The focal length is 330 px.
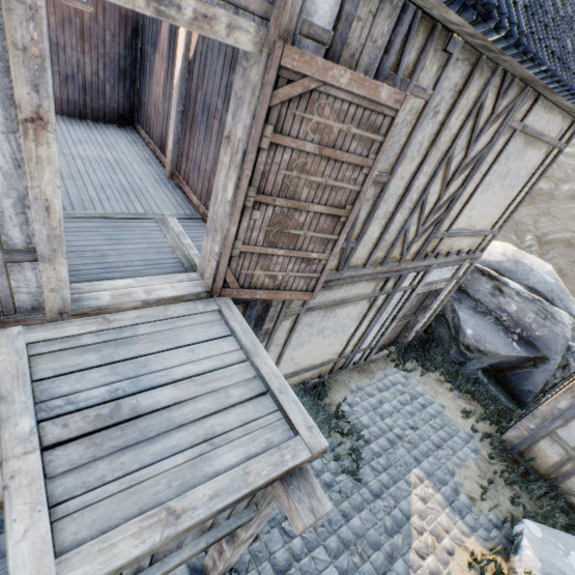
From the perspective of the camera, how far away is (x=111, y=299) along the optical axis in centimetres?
289

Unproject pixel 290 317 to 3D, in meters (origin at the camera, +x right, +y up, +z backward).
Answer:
(0.05, -0.43, -4.73)

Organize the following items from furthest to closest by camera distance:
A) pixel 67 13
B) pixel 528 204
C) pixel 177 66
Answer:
pixel 528 204 → pixel 67 13 → pixel 177 66

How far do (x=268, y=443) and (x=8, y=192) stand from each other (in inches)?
91.6

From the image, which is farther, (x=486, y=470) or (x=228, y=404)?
(x=486, y=470)

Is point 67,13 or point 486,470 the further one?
point 486,470

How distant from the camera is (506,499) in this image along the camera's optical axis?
20.4ft

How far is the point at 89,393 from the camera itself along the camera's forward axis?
2.26 m

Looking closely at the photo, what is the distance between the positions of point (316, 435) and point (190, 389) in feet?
3.38

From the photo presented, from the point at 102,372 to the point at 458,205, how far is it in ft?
17.7

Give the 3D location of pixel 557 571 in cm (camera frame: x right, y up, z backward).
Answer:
(423, -444, -508)

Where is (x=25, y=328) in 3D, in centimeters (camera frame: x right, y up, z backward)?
(-195, -31, -246)

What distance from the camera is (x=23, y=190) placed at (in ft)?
6.70

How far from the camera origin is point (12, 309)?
2.44 m

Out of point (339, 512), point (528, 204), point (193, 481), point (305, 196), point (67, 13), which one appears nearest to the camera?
point (193, 481)

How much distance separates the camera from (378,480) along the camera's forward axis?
570cm

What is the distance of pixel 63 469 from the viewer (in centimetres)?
187

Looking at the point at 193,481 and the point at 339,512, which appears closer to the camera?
the point at 193,481

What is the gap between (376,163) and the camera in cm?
298

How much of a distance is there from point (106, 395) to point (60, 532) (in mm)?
801

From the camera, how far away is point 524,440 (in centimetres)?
681

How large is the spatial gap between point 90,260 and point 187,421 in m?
2.13

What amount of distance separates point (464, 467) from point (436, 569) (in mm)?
2150
